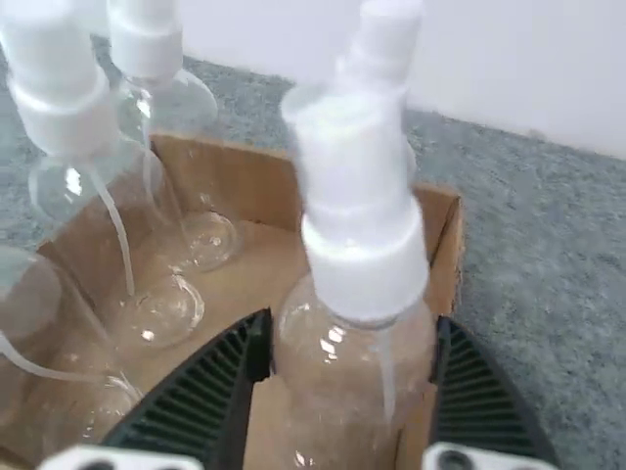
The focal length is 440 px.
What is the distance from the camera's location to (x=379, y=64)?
1.184 feet

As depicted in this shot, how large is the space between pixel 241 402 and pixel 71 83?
0.095m

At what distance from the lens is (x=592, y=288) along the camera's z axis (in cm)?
25.8

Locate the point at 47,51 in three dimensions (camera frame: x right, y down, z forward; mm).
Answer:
(-70, -47, 112)

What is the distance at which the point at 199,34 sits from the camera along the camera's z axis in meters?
0.402

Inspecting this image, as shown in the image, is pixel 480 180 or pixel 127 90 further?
pixel 480 180

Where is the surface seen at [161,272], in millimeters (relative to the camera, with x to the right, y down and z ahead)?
(-88, 20, 241)

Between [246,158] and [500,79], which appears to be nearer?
[246,158]

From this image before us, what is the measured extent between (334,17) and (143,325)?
0.883ft

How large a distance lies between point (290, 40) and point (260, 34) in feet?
0.093

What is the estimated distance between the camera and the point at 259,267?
255 mm

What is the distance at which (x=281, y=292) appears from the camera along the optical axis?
0.245m

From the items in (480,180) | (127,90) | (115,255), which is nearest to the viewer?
(127,90)

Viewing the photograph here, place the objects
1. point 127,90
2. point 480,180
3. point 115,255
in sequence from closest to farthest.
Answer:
point 127,90 → point 115,255 → point 480,180

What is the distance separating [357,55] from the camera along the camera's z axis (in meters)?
0.362

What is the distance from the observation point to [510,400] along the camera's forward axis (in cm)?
9.0

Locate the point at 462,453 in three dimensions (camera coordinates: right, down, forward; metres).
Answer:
(0.023, 0.036, 0.073)

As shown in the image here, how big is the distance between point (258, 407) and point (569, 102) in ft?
1.013

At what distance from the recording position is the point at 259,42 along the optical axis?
38.6 centimetres

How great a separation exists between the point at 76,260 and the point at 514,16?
312mm

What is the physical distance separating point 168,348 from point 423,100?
27.8 centimetres

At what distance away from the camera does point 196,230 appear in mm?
258
